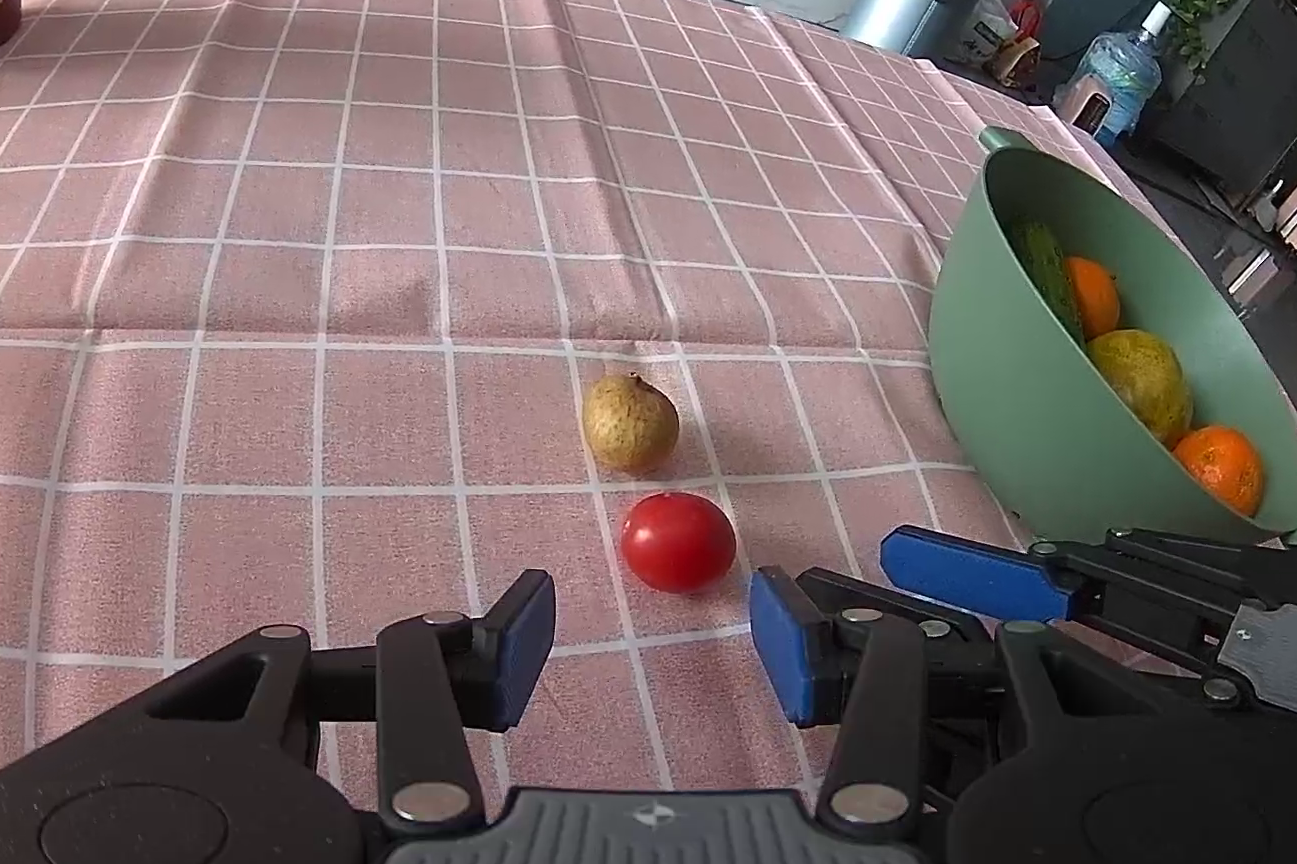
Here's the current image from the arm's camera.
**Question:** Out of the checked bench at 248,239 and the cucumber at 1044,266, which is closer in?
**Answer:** the checked bench

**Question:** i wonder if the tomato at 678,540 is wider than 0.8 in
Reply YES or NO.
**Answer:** YES

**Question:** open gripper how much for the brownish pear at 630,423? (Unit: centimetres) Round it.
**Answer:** 3 cm

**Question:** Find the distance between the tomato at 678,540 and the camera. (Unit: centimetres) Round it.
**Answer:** 18 cm

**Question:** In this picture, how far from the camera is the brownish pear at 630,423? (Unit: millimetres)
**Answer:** 198 mm

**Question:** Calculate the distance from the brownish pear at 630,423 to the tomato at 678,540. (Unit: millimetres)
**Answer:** 35 mm

